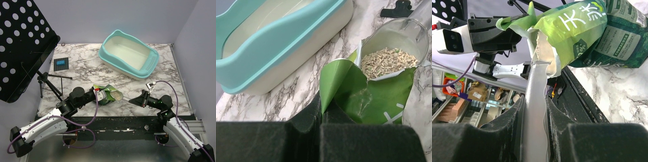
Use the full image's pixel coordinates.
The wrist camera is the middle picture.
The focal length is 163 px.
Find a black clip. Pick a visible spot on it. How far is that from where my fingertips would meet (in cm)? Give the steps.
Where the fingertips would meet: pixel (325, 95), depth ~ 14.9 cm
Black clip: pixel (397, 8), depth ~ 40.7 cm
Forward = object depth - fingertip depth = 40.7 - 14.9 = 25.8 cm
Right of the fingertips ~ 17.1 cm
Down from the fingertips ~ -18.6 cm
Distance = sqrt(forward**2 + right**2 + down**2) = sqrt(25.8**2 + 17.1**2 + (-18.6)**2) = 36.1 cm
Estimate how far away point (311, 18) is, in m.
0.390
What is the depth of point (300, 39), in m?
0.395
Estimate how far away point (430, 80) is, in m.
0.311
